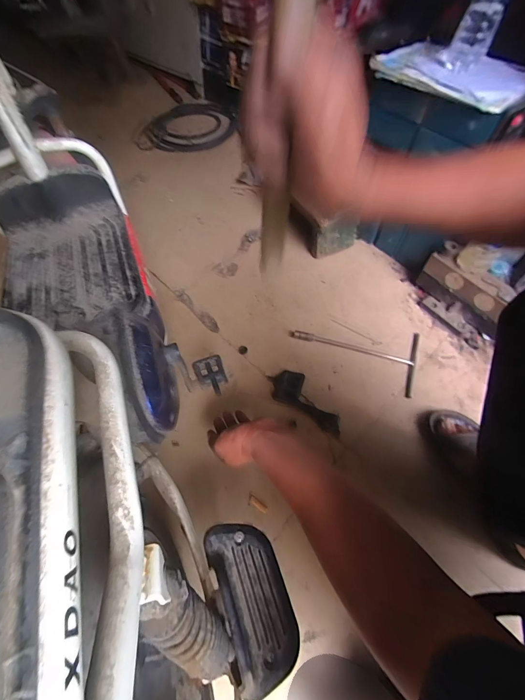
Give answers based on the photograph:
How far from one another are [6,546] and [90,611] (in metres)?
0.149

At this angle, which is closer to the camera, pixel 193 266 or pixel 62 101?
pixel 193 266

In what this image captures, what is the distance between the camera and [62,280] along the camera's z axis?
1.707 ft

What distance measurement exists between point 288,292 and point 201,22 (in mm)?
1405

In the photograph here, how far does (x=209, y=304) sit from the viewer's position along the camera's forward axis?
2.904 ft

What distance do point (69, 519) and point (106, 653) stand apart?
0.071 meters

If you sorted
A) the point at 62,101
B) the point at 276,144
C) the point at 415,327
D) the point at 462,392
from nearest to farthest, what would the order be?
the point at 276,144
the point at 462,392
the point at 415,327
the point at 62,101

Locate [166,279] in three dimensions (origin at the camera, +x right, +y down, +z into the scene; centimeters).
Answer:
(-29.7, -21.7, 93.2)

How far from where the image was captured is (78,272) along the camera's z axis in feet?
1.741

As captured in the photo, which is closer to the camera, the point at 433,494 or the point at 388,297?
the point at 433,494

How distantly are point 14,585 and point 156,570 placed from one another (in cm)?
11.8

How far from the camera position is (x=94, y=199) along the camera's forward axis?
612 mm

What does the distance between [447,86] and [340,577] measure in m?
0.879

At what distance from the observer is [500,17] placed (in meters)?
0.649

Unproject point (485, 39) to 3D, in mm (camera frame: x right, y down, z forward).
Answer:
(444, -633, 664)

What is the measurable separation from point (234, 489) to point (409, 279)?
752mm

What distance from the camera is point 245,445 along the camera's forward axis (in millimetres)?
466

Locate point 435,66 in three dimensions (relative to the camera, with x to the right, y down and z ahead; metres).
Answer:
(0.375, -0.631, 0.717)

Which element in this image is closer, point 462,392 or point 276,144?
point 276,144

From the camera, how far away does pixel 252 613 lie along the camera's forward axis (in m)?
0.380

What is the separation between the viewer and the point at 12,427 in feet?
0.495

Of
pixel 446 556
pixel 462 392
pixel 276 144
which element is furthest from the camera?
pixel 462 392

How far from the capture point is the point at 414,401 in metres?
0.790
